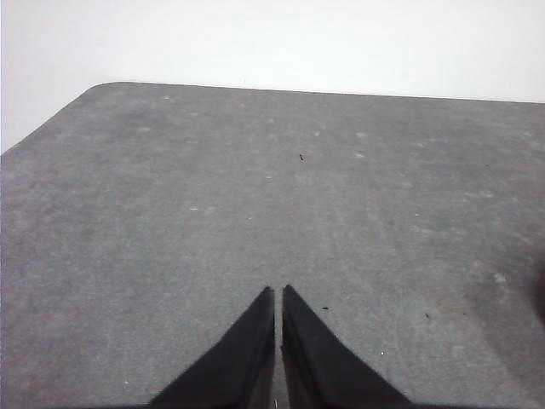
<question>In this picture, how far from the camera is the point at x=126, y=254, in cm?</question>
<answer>Its depth is about 31.5 cm.</answer>
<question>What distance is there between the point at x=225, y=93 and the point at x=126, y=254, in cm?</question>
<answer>Around 43.8 cm, point to point.</answer>
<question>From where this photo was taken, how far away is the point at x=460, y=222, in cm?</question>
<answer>38.0 cm from the camera.</answer>
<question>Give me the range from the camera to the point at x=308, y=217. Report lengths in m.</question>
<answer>Approximately 0.373 m.</answer>
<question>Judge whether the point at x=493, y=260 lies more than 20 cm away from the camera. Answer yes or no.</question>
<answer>yes</answer>
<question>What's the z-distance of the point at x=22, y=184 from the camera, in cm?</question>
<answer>The depth is 39.4 cm.</answer>
